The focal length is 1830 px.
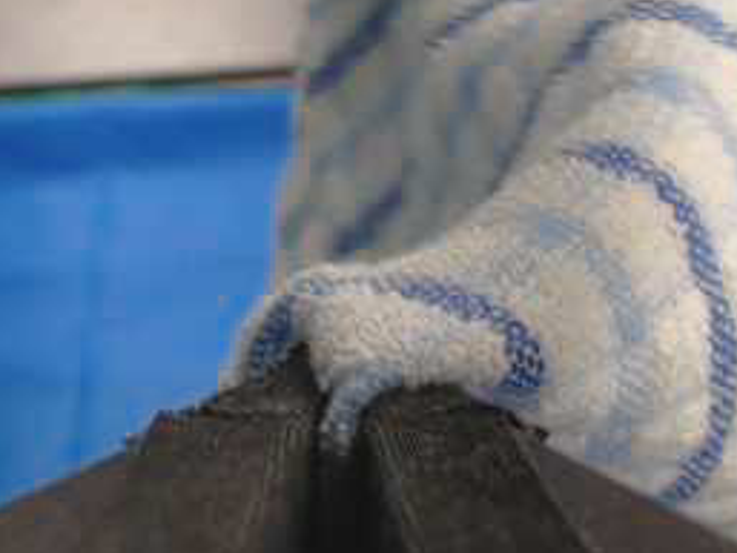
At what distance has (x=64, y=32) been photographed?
89.5 cm

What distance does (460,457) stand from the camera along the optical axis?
0.127m

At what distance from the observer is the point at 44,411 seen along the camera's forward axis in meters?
0.758

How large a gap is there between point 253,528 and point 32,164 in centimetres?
75.2

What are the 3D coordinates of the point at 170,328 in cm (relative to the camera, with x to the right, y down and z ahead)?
(-8.5, 2.2, 77.8)

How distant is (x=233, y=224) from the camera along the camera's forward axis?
0.810 m

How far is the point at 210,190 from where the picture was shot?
825mm

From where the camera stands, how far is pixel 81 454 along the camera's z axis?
0.742 meters

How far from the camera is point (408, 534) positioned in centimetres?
11.1

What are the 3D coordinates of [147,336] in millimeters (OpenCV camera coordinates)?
(-94, 26, 777)

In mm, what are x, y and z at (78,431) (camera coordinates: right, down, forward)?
(-120, 64, 750)

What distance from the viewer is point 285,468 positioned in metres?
0.125

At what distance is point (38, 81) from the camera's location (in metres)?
0.860
